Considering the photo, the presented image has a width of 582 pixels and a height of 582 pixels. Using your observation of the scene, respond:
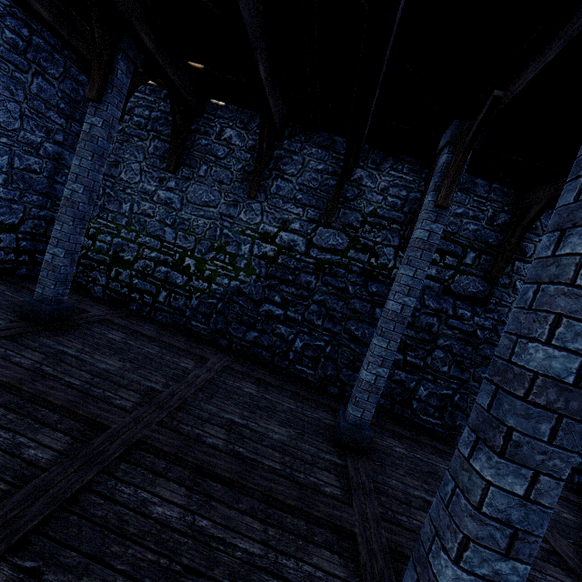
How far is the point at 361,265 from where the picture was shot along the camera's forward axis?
7242mm

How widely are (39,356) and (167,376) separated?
1861 millimetres

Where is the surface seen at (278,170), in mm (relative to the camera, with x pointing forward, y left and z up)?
(7410, 313, 3068)

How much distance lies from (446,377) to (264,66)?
7179 millimetres

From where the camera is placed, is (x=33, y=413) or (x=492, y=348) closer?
(x=33, y=413)

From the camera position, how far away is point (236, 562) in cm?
244

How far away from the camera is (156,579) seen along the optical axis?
2.13 metres

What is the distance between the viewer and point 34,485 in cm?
247

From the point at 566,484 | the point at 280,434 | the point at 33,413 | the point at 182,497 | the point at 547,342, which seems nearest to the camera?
the point at 547,342

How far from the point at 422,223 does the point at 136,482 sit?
4980 mm

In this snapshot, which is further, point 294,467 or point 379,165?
point 379,165

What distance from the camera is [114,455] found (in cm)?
305

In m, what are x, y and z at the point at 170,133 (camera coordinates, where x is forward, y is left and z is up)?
(7.10, 2.94, 3.85)

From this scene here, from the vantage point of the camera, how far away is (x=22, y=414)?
10.6 ft

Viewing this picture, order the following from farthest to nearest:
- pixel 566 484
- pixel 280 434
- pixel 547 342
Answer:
pixel 566 484
pixel 280 434
pixel 547 342

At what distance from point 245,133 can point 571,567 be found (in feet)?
32.0

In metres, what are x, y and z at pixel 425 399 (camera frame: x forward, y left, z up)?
(6.55, -3.02, -2.45)

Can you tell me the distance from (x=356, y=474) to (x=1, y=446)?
408 centimetres

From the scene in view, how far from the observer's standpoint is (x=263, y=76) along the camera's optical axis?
201 inches

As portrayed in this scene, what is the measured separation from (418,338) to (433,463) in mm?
2514

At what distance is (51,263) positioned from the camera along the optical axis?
211 inches

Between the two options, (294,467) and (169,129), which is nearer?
(294,467)

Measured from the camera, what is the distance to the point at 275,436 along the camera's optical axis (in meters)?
4.42
